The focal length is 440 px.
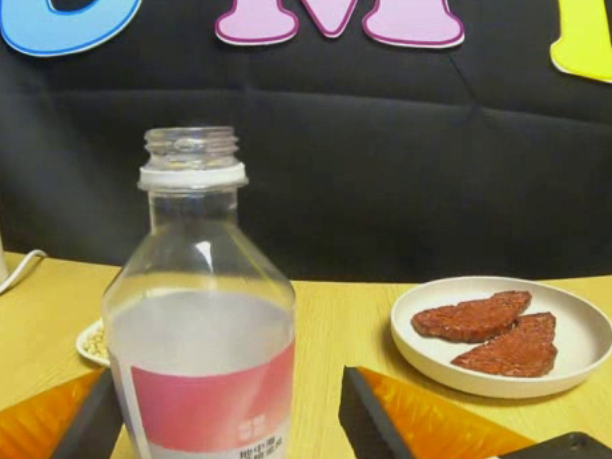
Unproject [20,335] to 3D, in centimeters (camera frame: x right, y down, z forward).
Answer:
(-24.5, 11.4, 31.5)

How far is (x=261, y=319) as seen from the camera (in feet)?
0.37

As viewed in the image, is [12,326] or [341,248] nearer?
[12,326]

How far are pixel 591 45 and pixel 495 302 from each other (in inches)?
19.66

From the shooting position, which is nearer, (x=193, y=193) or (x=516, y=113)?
(x=193, y=193)

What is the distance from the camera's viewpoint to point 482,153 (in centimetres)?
56.3

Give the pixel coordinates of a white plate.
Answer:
(587, 339)

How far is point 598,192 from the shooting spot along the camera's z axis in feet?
1.88

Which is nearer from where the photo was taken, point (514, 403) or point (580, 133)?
point (514, 403)

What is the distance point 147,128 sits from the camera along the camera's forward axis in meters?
0.57

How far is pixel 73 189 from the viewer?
0.60 m

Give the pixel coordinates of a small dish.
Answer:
(95, 345)

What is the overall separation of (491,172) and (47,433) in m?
0.60

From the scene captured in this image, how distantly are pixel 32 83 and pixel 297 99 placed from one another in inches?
16.76

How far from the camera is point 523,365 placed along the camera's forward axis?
0.907 ft

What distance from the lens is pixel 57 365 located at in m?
0.27

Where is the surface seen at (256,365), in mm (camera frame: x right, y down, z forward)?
(-12, 42, 112)

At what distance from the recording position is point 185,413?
0.357 feet

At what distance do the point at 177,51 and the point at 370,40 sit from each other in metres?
0.27
